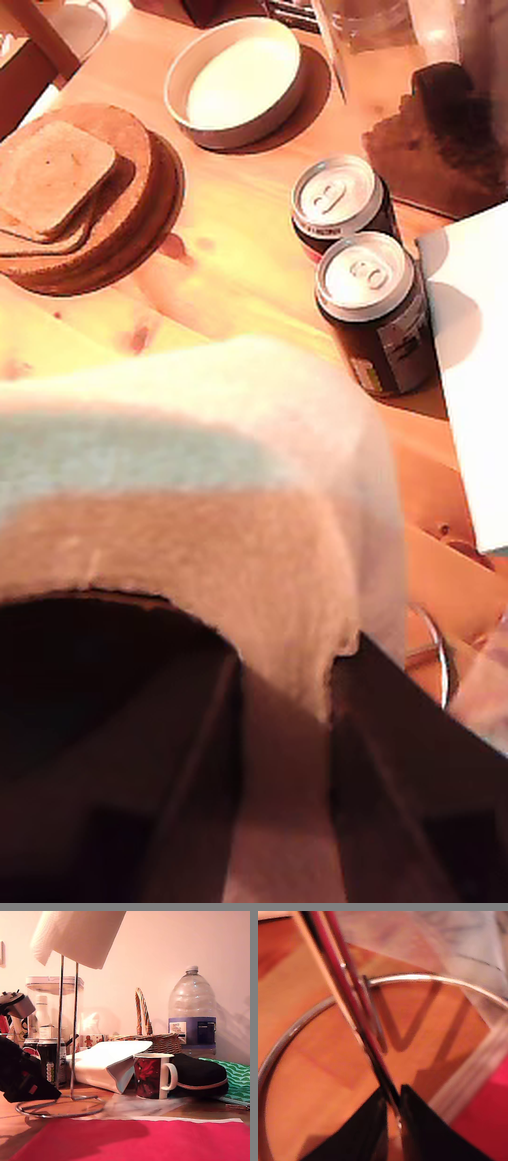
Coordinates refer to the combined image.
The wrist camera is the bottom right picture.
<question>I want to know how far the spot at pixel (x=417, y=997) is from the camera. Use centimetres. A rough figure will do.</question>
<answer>19cm</answer>
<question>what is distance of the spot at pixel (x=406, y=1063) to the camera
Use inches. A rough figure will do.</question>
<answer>7in</answer>
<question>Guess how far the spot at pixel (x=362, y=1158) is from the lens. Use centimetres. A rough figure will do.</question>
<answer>8cm</answer>
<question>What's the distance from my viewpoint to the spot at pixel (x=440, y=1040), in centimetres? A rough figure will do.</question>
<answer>17cm</answer>
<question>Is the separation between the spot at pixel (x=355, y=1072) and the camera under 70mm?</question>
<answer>no</answer>
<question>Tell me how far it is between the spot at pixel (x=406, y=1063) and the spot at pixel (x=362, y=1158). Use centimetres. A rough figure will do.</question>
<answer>9cm</answer>
